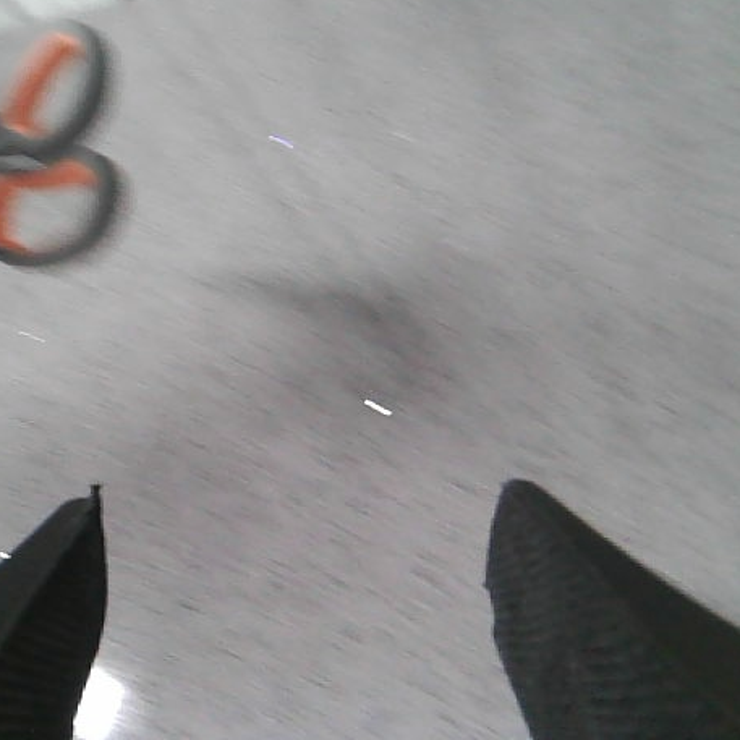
forward TCP travel left to the scissors: 17.2 cm.
lateral correction for the scissors: Left.
Cam-frame gripper up/down to face the scissors: Up.
